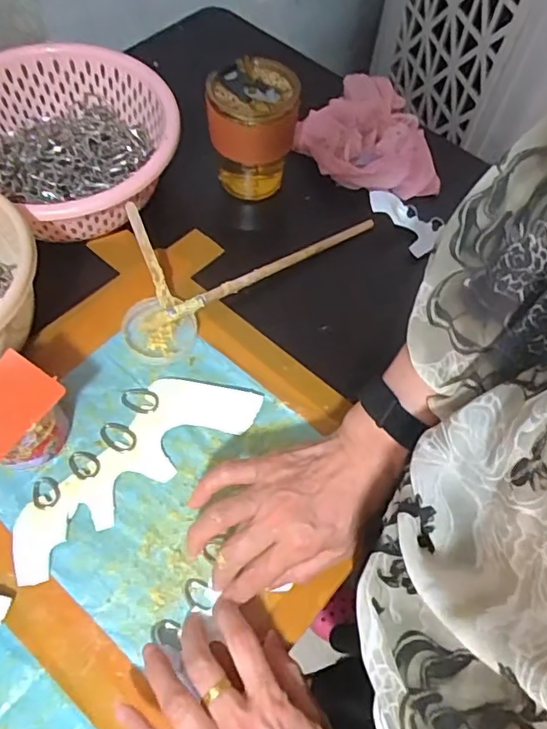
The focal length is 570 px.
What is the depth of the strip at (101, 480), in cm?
46.1
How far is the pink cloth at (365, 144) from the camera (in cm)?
62.3
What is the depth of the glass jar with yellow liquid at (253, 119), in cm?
56.4
